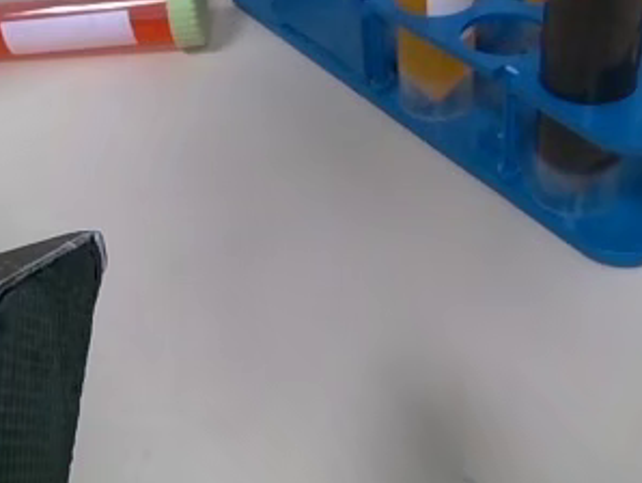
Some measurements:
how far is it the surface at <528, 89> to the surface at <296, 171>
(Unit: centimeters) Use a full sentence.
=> The real-world distance between the surface at <528, 89> and the surface at <296, 171> is approximately 8 cm.
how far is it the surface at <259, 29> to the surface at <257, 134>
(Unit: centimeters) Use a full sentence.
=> The real-world distance between the surface at <259, 29> and the surface at <257, 134> is approximately 8 cm.
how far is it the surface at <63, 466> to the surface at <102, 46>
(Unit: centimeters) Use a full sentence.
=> The real-world distance between the surface at <63, 466> and the surface at <102, 46> is approximately 30 cm.
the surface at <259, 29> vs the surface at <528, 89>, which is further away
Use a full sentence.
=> Comparing the surface at <259, 29> with the surface at <528, 89>, the object at greater depth is the surface at <259, 29>.
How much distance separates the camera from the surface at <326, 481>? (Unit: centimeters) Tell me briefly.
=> The camera depth at the surface at <326, 481> is 19 cm.
